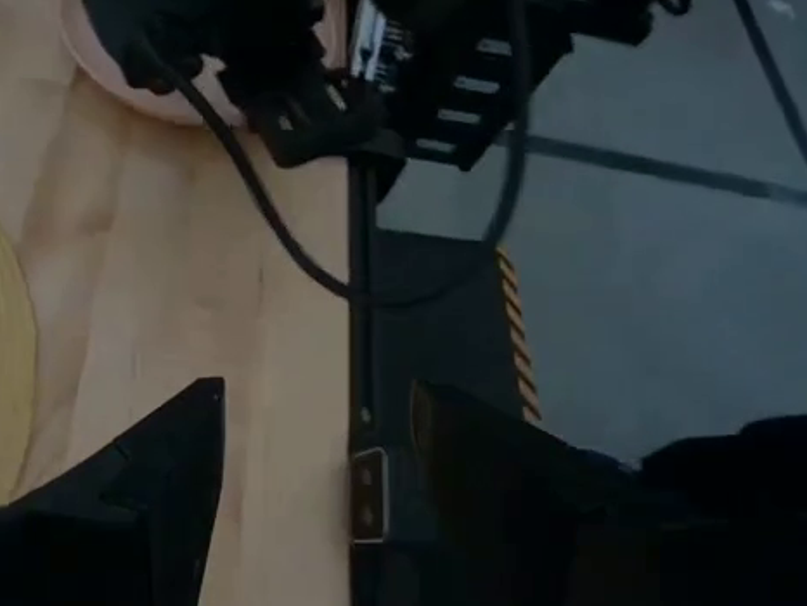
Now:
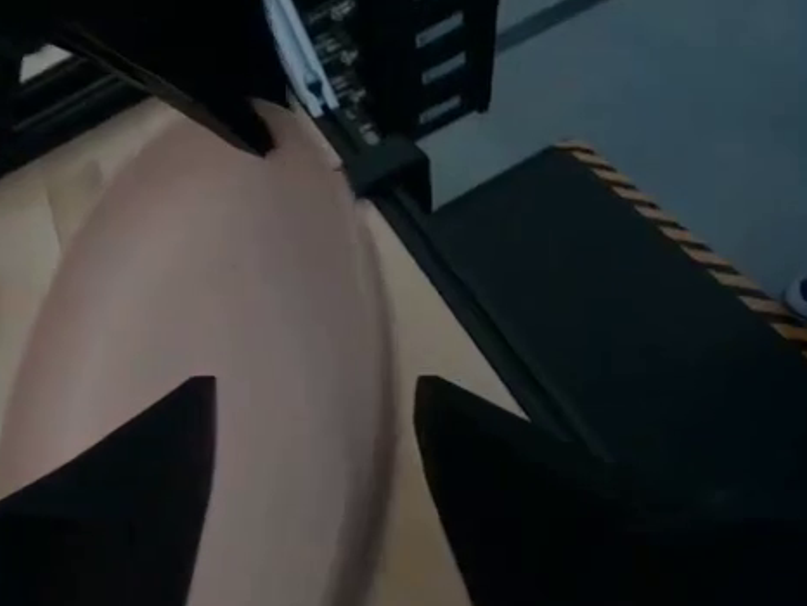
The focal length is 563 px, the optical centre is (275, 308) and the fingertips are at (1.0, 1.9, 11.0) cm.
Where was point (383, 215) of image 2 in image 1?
[348, 176]
